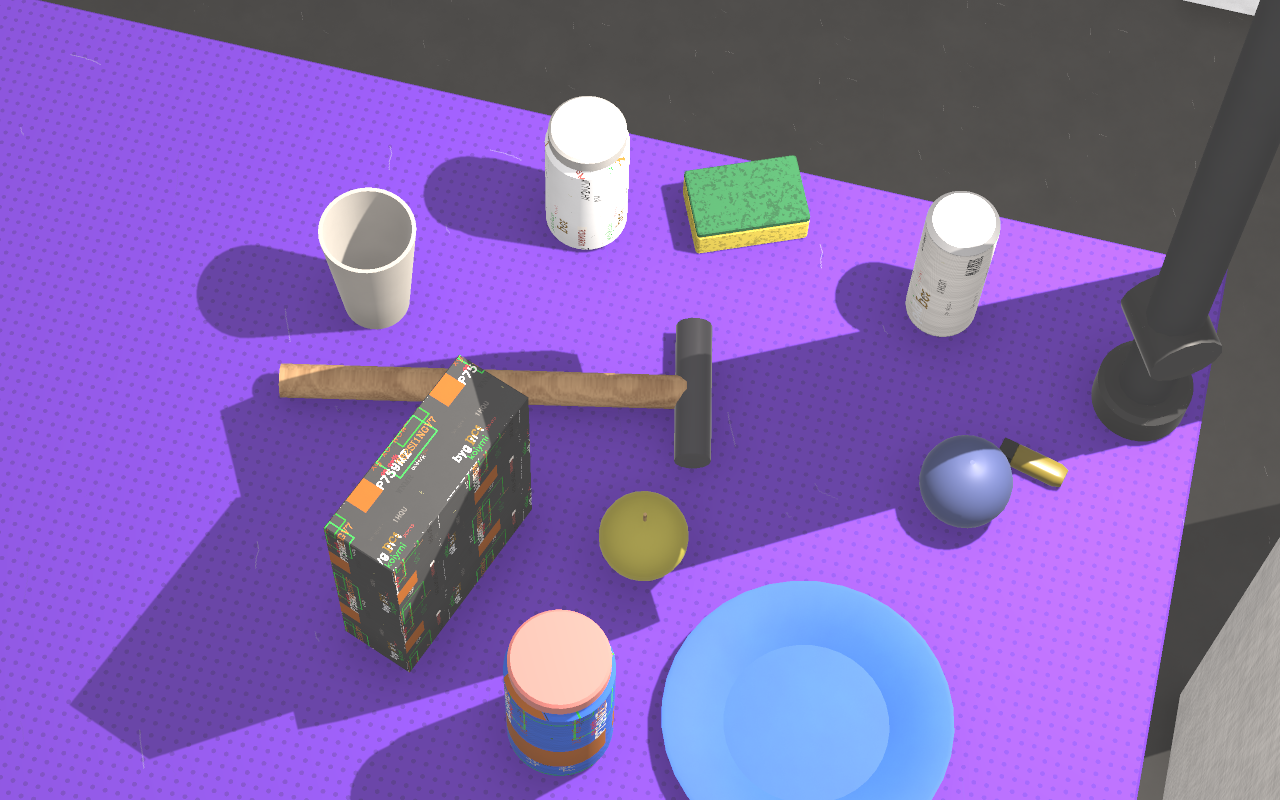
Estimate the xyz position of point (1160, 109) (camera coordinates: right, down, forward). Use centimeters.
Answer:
(61.7, -34.4, 313.6)

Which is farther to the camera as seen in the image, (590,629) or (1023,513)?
(1023,513)

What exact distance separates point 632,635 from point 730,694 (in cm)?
8.2

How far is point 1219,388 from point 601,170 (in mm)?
1281

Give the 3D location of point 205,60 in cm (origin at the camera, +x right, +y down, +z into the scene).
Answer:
(-34.0, -26.6, 207.0)

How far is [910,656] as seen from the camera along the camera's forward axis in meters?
1.856

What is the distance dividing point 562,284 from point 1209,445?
3.898 feet

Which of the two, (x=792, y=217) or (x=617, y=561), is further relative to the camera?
(x=792, y=217)

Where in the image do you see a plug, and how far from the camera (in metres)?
(1033, 463), 1.922 metres

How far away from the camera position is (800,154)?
3.097 m

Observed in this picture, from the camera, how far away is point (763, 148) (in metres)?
3.099

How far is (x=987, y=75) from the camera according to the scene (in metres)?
3.150

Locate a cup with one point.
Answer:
(370, 243)

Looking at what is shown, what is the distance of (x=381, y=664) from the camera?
6.098ft

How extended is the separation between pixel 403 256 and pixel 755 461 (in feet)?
0.975

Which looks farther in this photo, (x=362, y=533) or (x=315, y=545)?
(x=315, y=545)

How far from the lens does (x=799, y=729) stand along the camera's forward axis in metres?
1.841

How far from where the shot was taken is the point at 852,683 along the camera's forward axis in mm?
1857

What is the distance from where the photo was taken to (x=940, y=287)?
1.910m
